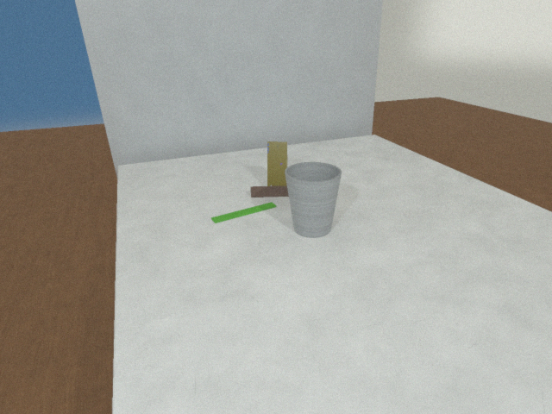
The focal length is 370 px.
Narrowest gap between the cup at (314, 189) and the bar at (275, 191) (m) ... 0.10 m
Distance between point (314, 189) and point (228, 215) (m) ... 0.20 m
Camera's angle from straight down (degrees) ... 64 degrees
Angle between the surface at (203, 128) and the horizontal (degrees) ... 90 degrees
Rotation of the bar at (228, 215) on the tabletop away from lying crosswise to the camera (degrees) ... 29 degrees
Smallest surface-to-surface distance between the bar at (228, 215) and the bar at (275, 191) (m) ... 0.03 m
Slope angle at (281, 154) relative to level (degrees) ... 72 degrees
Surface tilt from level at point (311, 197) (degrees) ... 82 degrees
